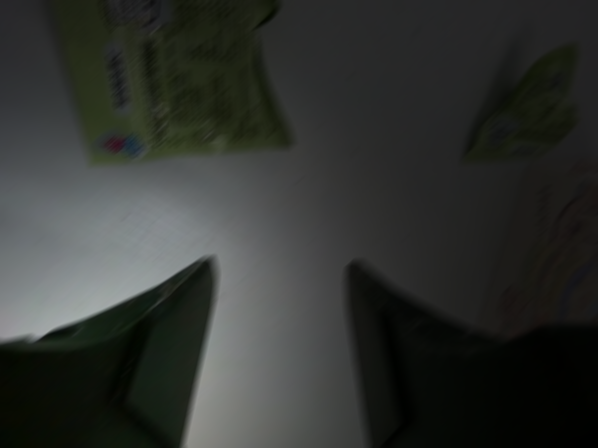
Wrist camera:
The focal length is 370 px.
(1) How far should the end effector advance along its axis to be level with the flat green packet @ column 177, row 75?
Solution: Around 3.3 in forward.
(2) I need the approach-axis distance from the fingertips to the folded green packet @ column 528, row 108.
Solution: 5.9 in or so.
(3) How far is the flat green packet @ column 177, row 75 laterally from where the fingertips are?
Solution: Maybe 1.9 in to the left.
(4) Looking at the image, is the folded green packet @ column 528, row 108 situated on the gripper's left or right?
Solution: The answer is right.
